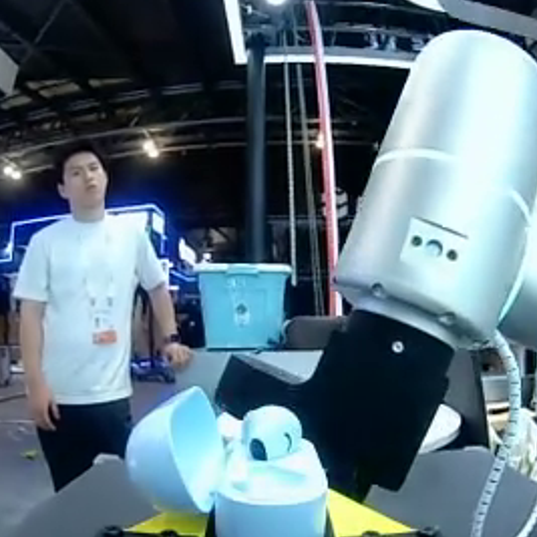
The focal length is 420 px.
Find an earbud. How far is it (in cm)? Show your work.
Location: (270, 429)
Edges: (242, 433), (300, 433)
Size in pixels = 300 - 242 = 58 px
Physical size ~ 1.4 cm
Depth = focal length * physical size / size in pixels = 420 * 1.4 / 58 = 10.1 cm
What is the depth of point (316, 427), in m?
0.204
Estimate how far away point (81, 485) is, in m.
0.542
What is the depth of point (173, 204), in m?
5.663
